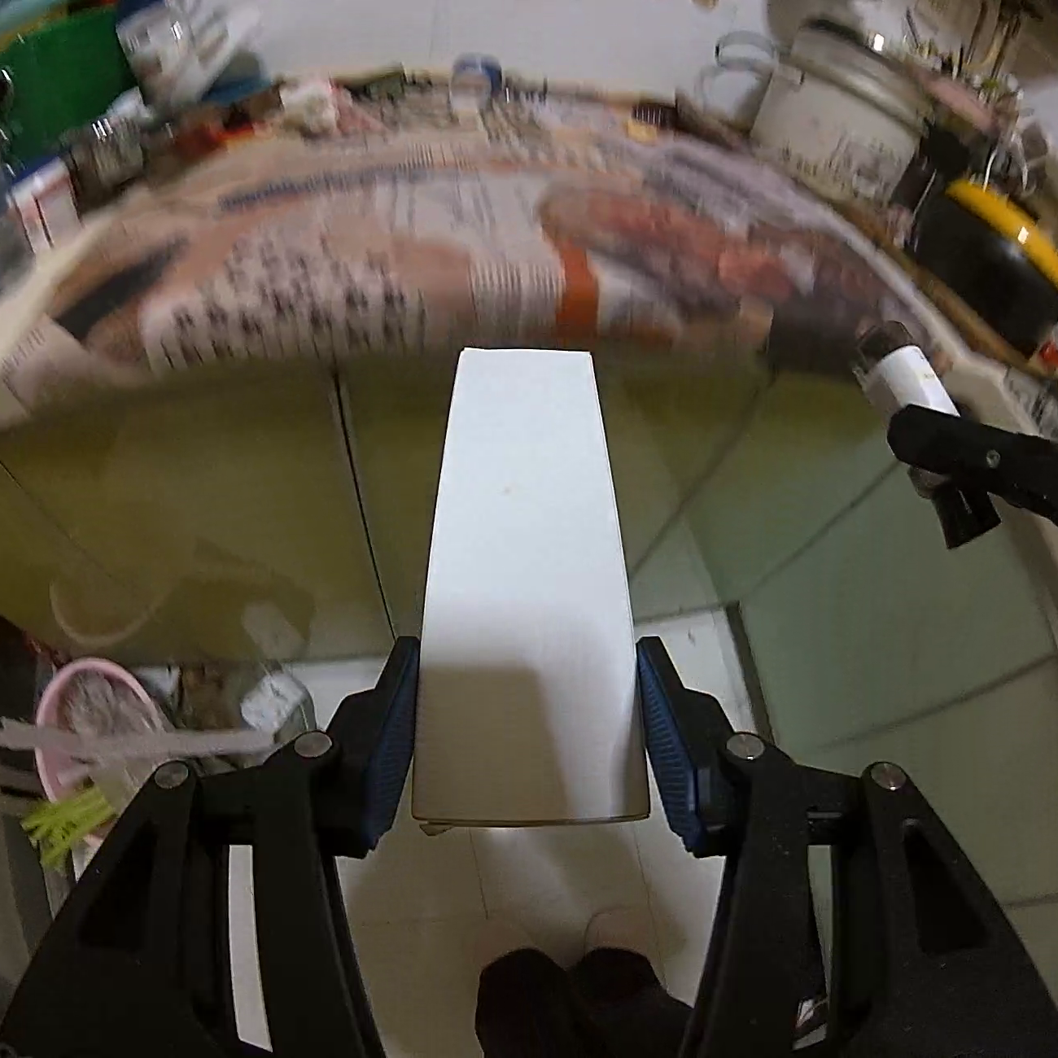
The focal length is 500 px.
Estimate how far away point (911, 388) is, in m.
0.130
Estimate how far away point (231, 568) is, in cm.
47.2
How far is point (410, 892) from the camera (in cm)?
67.4
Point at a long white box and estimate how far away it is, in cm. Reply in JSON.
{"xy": [526, 570], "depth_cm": 12.4}
